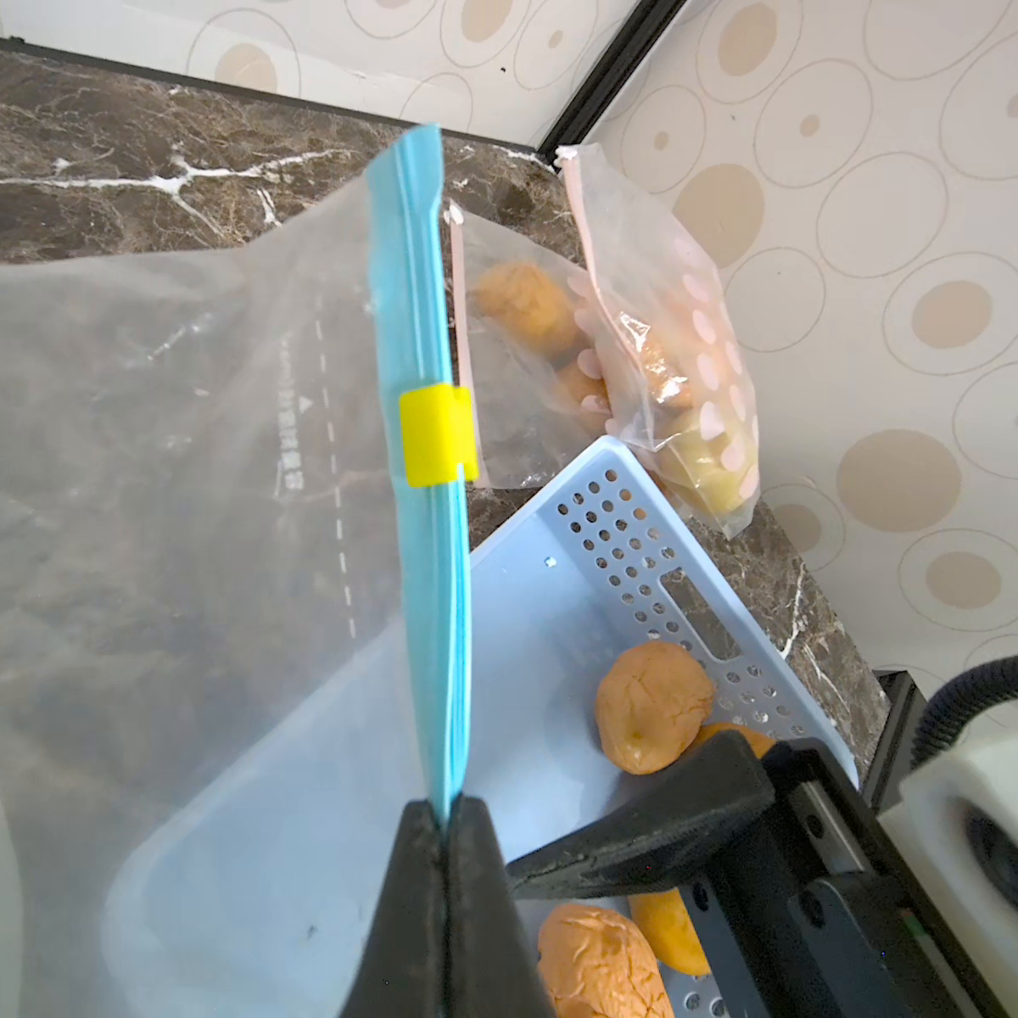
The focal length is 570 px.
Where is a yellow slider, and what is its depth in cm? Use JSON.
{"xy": [433, 433], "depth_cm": 9.1}
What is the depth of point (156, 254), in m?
0.342
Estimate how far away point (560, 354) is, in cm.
44.9
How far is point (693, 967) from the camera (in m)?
0.281
